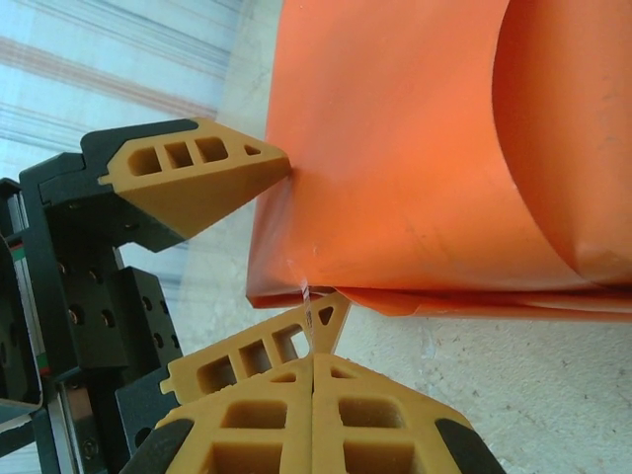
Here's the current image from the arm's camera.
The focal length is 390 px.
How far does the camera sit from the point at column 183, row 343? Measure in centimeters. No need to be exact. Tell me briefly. The point at column 183, row 343 is at a depth of 58 cm.
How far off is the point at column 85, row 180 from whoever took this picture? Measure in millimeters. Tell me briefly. In camera coordinates, the point at column 85, row 180 has a depth of 125 mm.
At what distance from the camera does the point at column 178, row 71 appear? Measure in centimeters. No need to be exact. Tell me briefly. The point at column 178, row 71 appears at a camera distance of 64 cm.
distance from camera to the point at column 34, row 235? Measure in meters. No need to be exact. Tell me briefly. The point at column 34, row 235 sits 0.12 m from the camera.
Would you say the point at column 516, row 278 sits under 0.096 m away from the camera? yes
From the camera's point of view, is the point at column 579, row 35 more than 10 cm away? no
